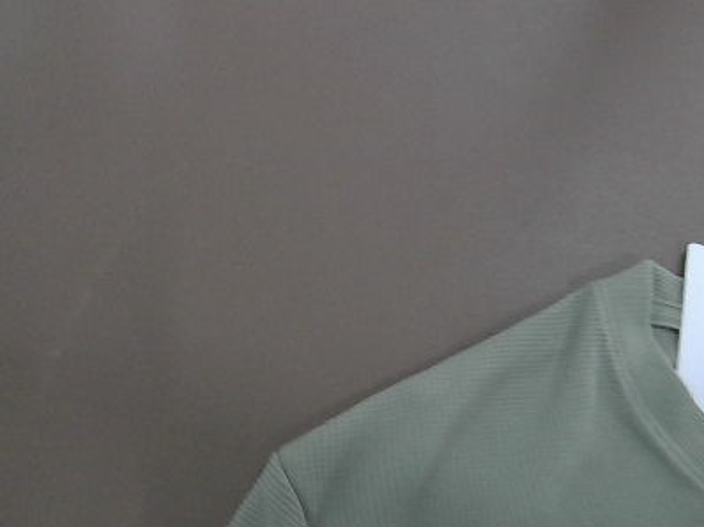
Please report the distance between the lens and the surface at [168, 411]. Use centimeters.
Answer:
29.3
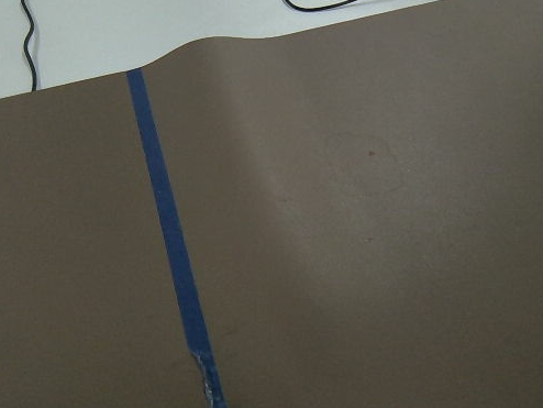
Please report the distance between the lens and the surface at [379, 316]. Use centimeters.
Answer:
24.3
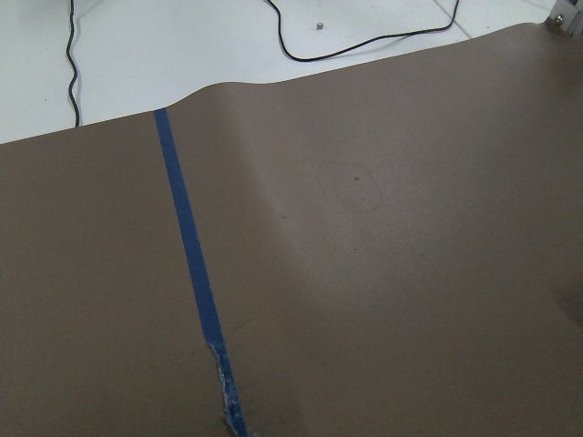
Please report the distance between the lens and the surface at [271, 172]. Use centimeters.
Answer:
30.3
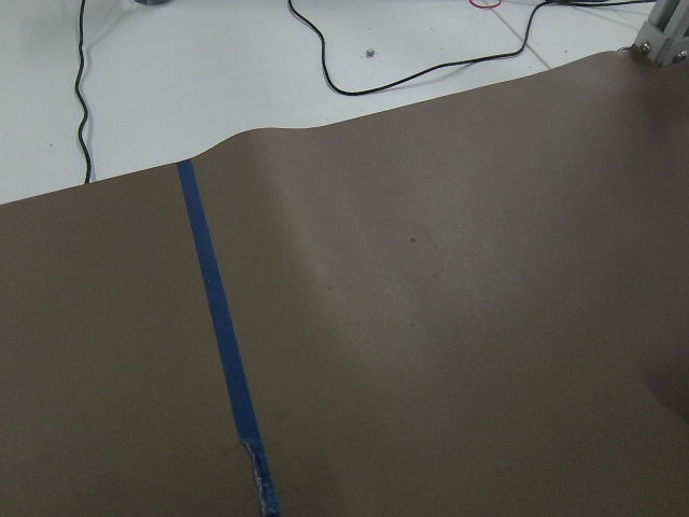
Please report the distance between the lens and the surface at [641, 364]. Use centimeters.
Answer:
25.8
